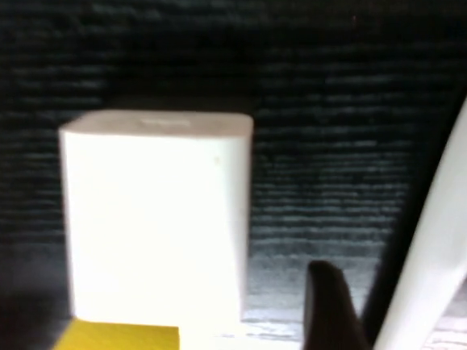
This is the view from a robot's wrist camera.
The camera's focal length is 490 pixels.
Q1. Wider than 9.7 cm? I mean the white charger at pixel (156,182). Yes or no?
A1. no

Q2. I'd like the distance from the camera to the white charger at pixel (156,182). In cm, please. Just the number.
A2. 11.5

